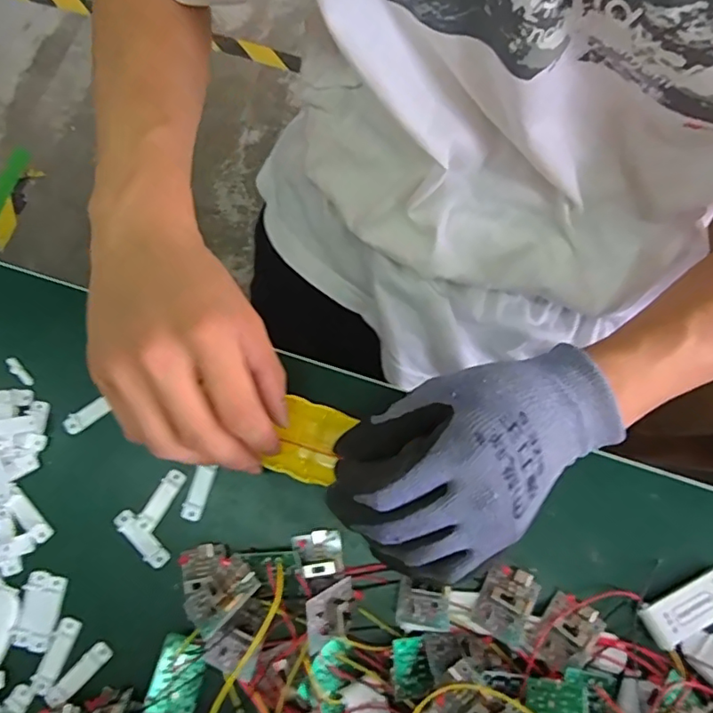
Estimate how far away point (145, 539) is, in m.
0.300
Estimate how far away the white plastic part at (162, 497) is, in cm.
31.0
